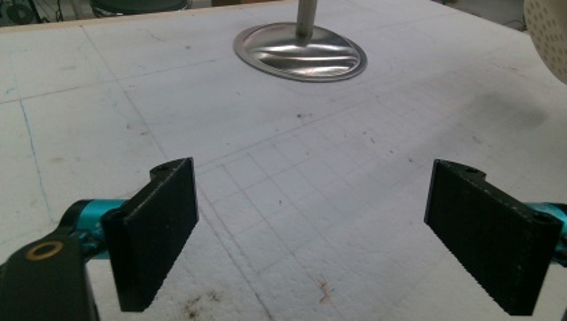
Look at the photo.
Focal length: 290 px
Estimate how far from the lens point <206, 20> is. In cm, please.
Looks like 36.1cm.
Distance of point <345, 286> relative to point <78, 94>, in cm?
Just about 23.6cm.
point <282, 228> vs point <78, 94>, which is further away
Point <78, 94> is further away.
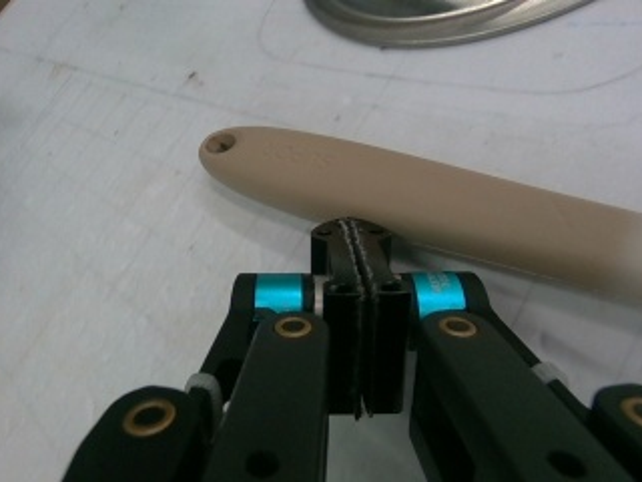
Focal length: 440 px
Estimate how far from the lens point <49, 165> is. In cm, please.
Looks like 20.8cm.
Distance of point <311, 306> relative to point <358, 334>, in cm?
Just about 1.0cm.
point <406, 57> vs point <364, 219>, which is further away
Point <406, 57> is further away.
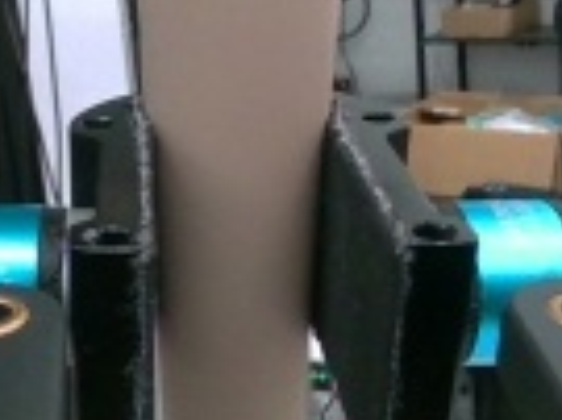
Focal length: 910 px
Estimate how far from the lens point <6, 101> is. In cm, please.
Looks like 137.1cm.
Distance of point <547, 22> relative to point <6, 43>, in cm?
Just about 206.9cm.
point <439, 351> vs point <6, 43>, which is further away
Point <6, 43> is further away.
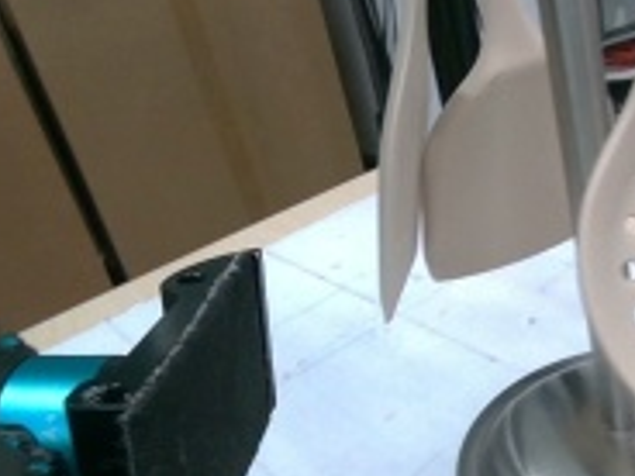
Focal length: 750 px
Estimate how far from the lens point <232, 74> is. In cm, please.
Looks like 210.9cm.
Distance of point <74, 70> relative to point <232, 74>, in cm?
Just about 39.0cm.
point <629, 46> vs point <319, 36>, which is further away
Point <629, 46> is further away.
